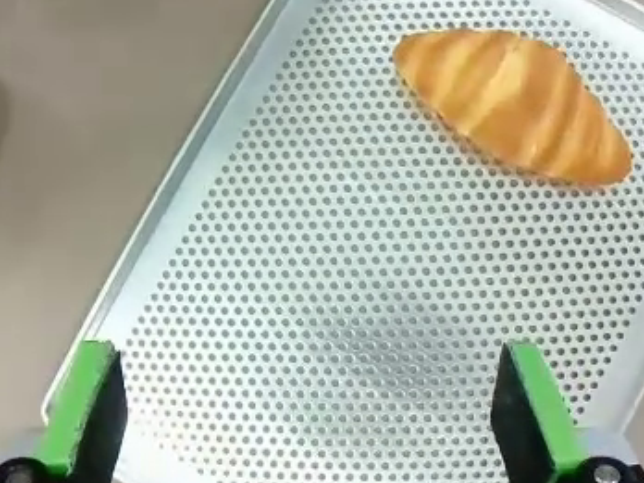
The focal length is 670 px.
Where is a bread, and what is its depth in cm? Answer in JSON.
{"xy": [502, 89], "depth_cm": 33.5}
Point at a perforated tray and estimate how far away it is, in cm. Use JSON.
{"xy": [326, 276], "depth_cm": 38.0}
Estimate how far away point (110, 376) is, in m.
0.124
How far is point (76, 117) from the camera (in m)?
0.419
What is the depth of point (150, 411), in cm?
37.9
